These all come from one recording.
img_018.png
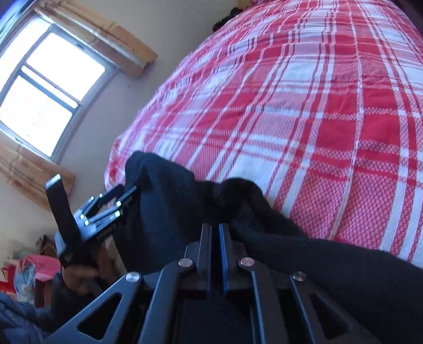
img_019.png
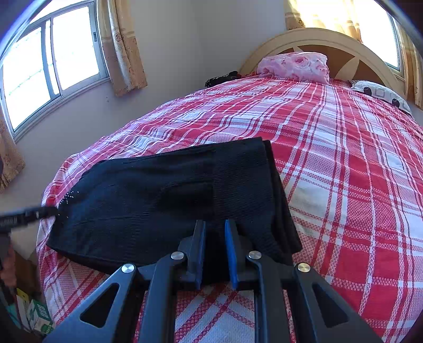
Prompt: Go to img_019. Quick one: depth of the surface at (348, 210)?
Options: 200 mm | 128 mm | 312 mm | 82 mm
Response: 128 mm

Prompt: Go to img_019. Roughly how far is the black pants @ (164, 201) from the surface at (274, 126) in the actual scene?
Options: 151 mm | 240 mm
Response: 240 mm

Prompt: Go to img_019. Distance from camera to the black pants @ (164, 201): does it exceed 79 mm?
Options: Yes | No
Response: Yes

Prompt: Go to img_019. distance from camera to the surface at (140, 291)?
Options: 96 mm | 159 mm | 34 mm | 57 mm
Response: 57 mm

